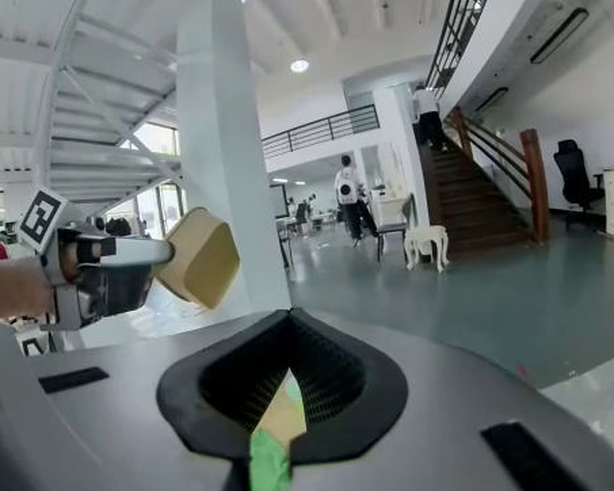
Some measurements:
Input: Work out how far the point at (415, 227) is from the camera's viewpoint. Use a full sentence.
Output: From the lens, the point at (415, 227) is about 230.9cm away.
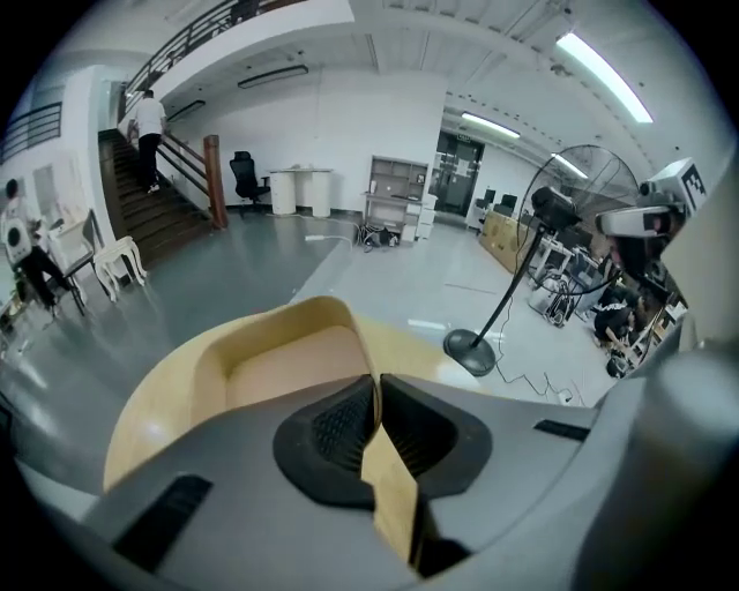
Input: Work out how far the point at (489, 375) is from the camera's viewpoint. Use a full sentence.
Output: From the lens, the point at (489, 375) is about 102.5cm away.
